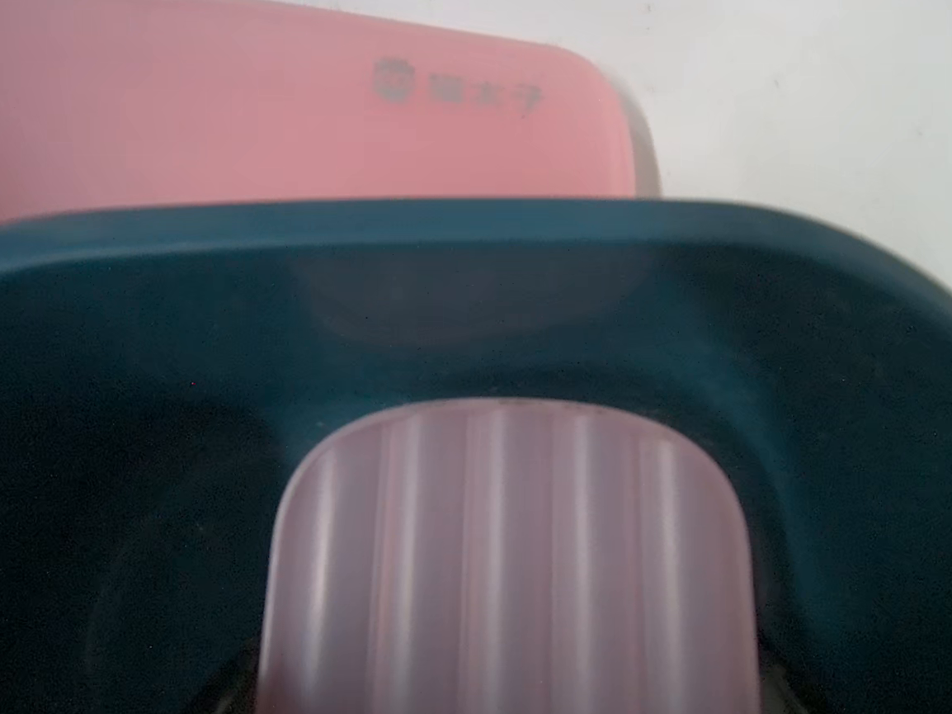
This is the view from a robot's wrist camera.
Find the offset of the ribbed pink pencil case located at (x=509, y=606) from the fingertip point, expressed in the gripper frame. Roughly is fine. -> right by 0 centimeters / up by 3 centimeters / back by 1 centimeter
